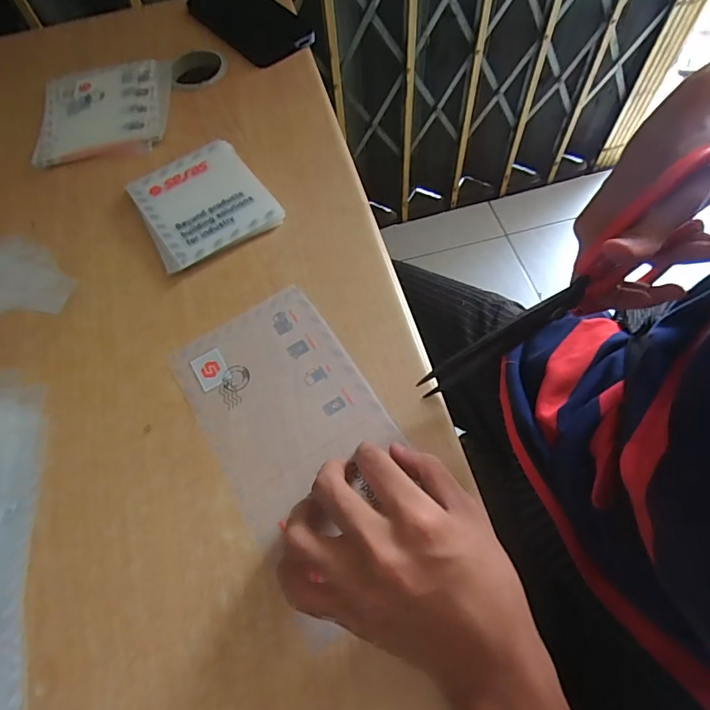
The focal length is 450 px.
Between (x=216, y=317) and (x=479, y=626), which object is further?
(x=216, y=317)

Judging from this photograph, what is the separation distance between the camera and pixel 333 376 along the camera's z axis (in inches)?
12.24

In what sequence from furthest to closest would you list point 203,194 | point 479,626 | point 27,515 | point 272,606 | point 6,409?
point 203,194, point 6,409, point 27,515, point 272,606, point 479,626

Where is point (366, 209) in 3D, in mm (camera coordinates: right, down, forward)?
(9, -121, 378)

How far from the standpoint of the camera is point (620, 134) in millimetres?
1306

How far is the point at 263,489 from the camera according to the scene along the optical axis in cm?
28.2

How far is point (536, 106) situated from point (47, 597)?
133.0 centimetres

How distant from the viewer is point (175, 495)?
28.3cm

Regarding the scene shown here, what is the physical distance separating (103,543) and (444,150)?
1260mm

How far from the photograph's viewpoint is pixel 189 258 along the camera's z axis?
0.35 metres

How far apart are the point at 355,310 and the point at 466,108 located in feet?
3.19

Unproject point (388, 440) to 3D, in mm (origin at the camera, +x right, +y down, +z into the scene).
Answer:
(22, 54, 288)

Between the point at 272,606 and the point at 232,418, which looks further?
the point at 232,418

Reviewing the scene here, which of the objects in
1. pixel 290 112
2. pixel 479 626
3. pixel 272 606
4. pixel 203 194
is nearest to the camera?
pixel 479 626

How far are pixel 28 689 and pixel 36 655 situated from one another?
1.5 centimetres

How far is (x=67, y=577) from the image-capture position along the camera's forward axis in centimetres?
26.5

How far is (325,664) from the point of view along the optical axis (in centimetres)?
23.9

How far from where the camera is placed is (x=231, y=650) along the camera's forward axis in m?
0.24

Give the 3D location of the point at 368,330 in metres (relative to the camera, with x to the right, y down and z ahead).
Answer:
(0.010, -0.018, 0.326)

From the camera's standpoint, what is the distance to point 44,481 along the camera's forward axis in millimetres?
289

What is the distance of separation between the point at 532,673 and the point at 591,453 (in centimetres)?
22.3

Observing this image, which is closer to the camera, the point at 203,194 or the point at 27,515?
the point at 27,515

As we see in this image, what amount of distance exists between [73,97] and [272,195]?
0.25 meters
